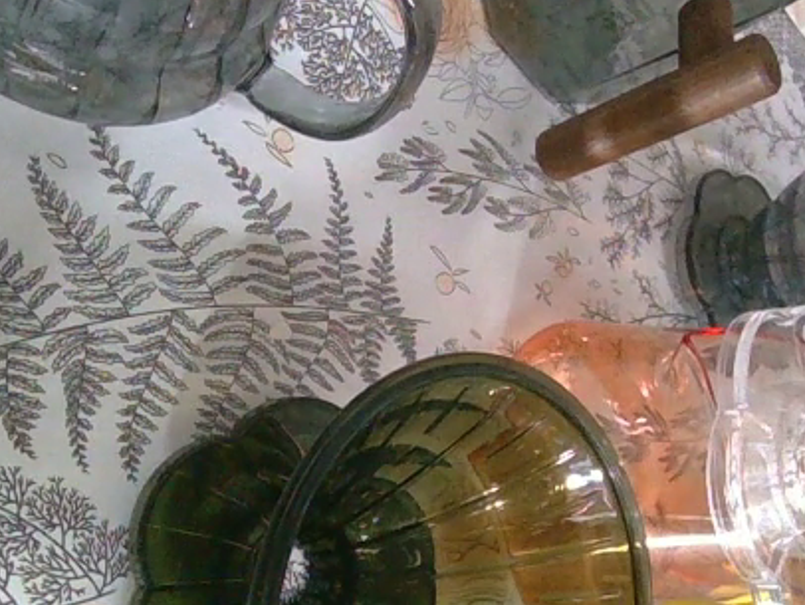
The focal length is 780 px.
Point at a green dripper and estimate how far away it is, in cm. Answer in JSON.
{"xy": [445, 596], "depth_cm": 20.6}
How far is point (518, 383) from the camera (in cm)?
16.5
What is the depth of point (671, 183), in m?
0.359
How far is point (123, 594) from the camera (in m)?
0.191
